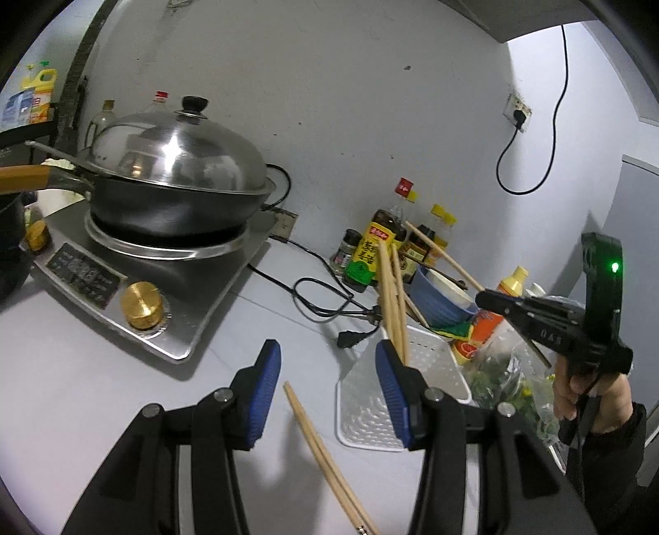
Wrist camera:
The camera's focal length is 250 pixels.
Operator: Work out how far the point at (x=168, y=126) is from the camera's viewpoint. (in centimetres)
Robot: 21.3 centimetres.
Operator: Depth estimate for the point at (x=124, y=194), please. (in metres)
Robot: 0.178 metres.
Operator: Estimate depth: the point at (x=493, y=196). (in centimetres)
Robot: 56.4 centimetres.
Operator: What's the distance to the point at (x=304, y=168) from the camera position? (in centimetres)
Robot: 55.2 centimetres.
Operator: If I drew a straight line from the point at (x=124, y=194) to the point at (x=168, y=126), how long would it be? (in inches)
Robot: 4.1 inches.
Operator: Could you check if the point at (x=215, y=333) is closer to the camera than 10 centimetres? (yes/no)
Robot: No.
